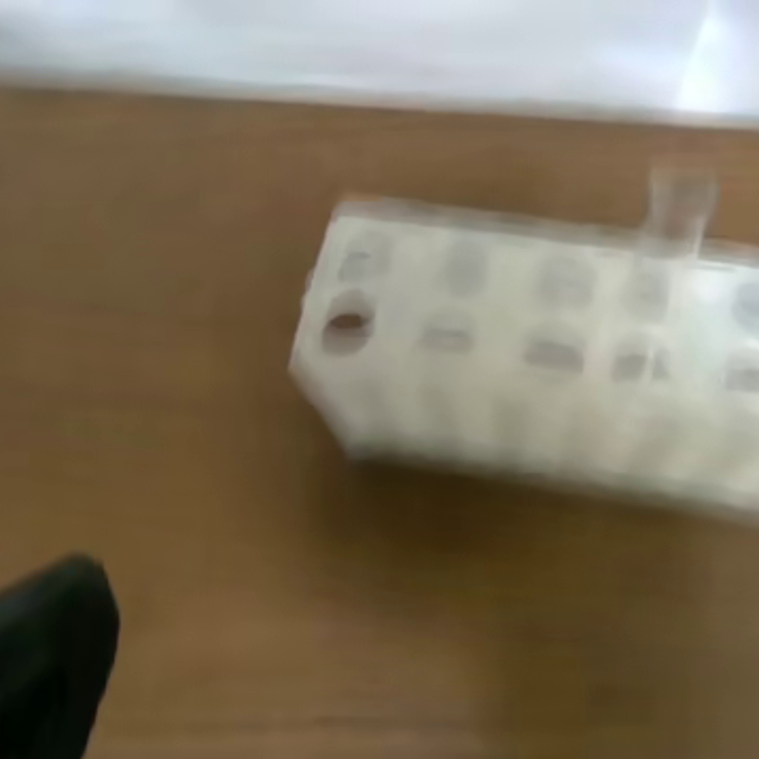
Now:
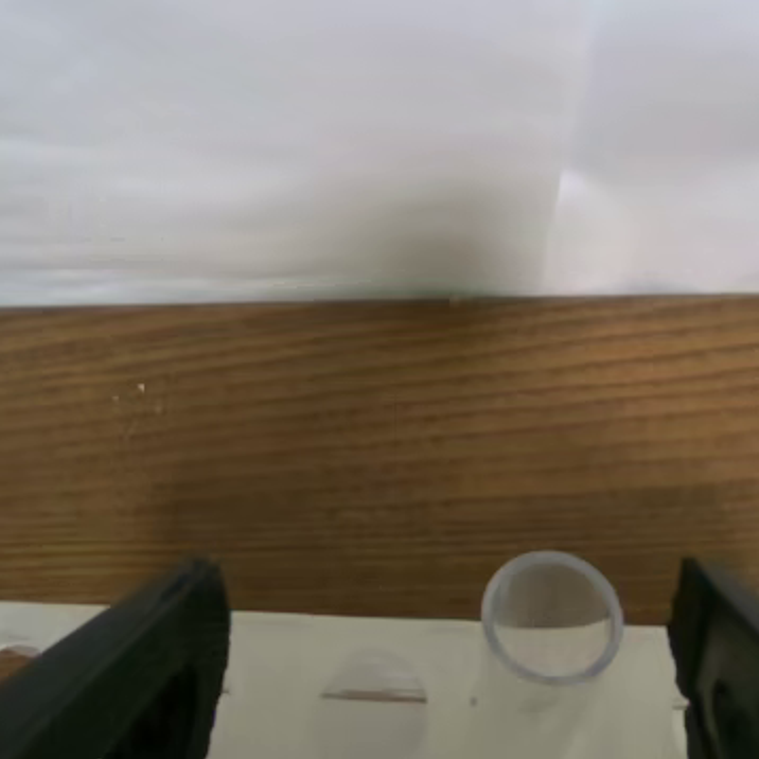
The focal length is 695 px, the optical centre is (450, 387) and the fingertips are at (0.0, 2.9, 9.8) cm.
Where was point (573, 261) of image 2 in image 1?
[704, 91]
